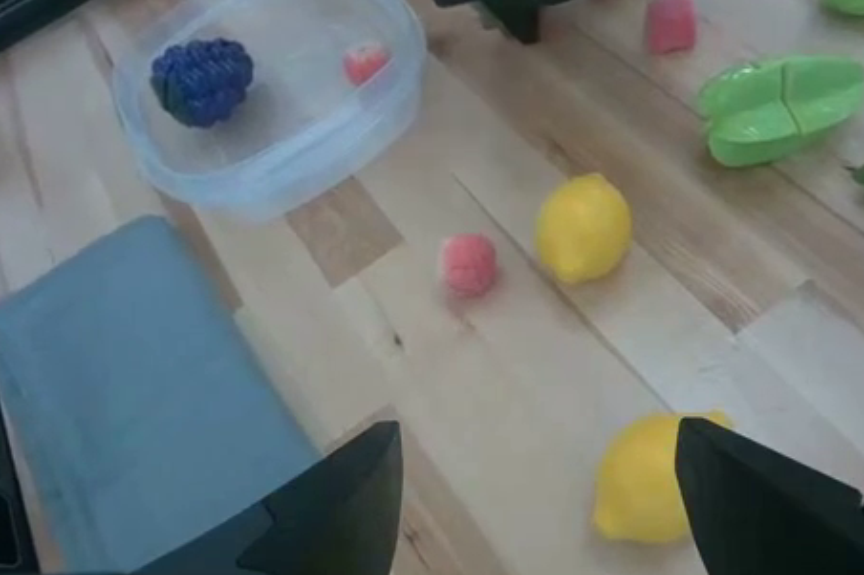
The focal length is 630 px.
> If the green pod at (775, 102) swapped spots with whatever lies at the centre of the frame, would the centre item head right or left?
Right.
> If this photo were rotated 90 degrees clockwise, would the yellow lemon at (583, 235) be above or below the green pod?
Above.
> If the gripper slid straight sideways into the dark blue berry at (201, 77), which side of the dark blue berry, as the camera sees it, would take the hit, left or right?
Right.
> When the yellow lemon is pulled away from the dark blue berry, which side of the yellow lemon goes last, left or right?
Left.
